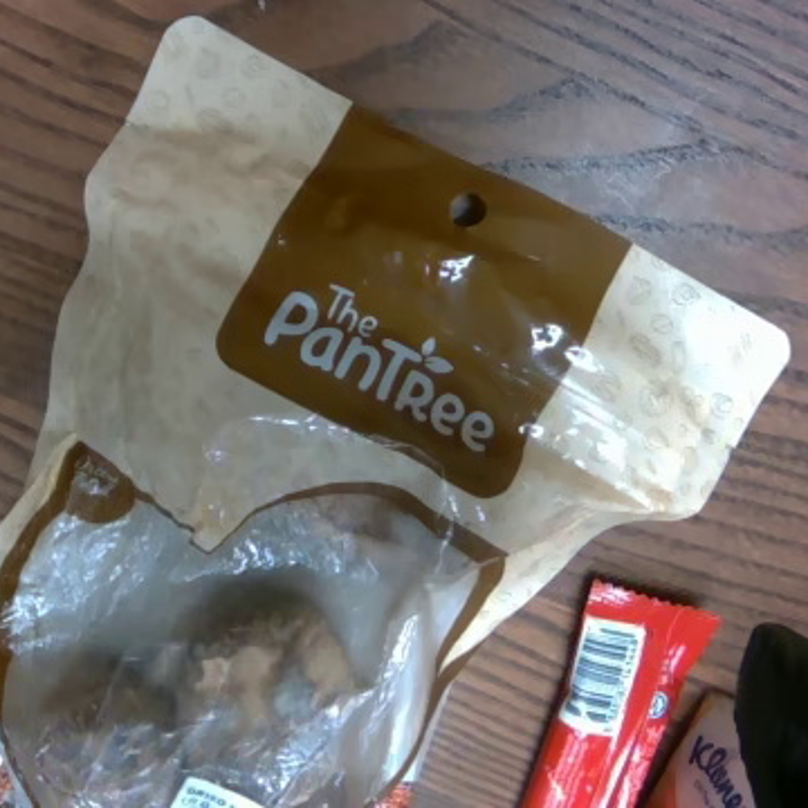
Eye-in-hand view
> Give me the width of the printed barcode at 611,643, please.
1.5 centimetres.
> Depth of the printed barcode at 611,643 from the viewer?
18.9 centimetres.
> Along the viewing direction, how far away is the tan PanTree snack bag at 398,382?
15.4 centimetres.
